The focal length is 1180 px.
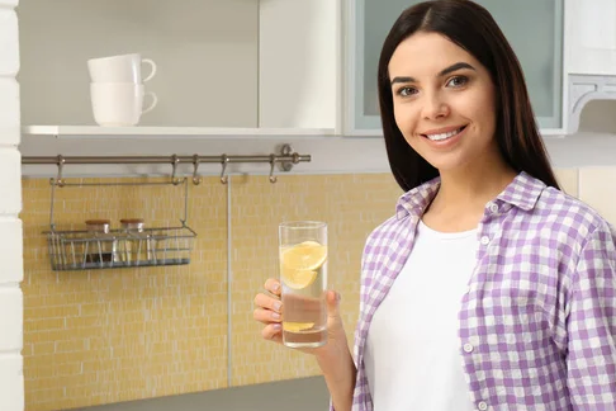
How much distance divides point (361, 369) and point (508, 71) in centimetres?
48

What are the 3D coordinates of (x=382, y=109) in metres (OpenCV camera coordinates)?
(0.11, -0.14, 1.75)

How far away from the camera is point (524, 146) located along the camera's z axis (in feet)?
5.22

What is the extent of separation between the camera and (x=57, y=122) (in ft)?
8.85

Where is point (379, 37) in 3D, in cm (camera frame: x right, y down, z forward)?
(17, -39, 274)

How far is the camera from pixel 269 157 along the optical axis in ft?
9.80

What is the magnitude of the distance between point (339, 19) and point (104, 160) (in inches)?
24.8

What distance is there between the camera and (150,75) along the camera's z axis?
2600 millimetres

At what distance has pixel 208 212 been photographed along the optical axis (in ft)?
9.67

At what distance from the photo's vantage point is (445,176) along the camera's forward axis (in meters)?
1.69

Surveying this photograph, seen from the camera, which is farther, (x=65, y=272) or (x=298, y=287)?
(x=65, y=272)

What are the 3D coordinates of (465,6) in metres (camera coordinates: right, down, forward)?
(0.21, -0.27, 1.58)

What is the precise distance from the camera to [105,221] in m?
2.72

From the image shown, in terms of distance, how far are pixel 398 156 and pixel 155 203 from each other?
119 centimetres

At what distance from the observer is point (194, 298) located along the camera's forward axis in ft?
9.67

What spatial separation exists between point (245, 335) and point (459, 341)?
1.54m

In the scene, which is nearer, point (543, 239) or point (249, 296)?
point (543, 239)

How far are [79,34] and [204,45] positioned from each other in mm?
334

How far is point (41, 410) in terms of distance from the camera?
2732 millimetres

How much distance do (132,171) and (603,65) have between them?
1284 mm

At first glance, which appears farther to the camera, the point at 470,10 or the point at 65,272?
the point at 65,272
